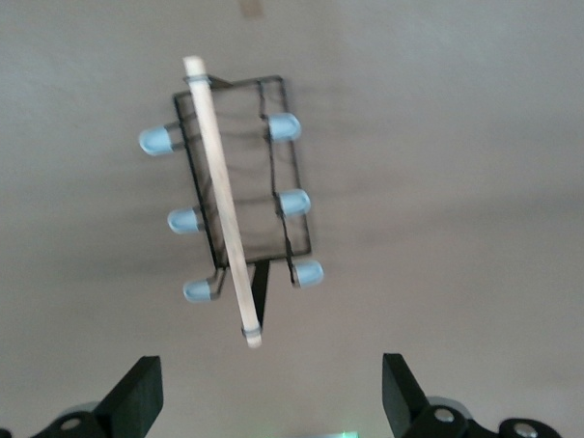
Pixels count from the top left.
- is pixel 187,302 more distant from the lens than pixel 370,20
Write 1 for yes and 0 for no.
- 1
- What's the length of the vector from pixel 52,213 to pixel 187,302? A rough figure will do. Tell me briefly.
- Around 21cm.
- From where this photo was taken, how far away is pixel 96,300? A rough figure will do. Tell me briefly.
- It's 53cm away.
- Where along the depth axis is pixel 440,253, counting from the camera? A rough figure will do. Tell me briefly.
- Close to 51cm.
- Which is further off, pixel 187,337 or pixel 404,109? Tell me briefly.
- Pixel 187,337 is farther.
